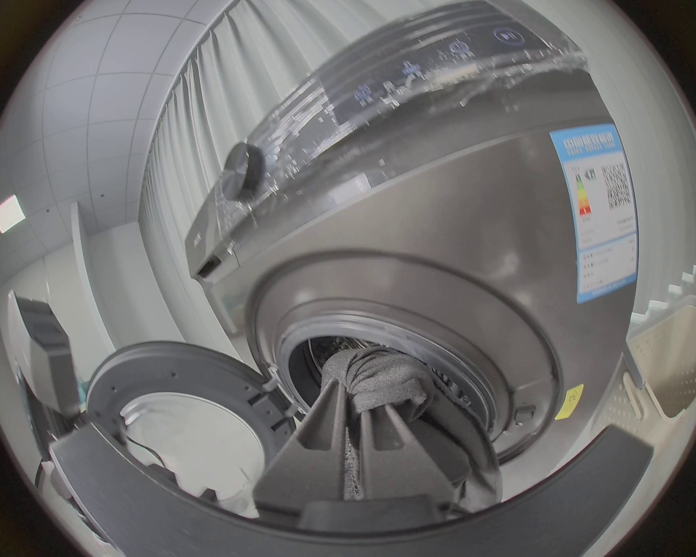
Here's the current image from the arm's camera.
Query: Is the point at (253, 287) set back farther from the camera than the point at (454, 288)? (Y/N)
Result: Y.
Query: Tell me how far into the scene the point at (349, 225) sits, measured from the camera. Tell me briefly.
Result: 0.135 metres from the camera.
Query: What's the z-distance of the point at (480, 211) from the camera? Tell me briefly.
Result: Close to 0.094 metres.
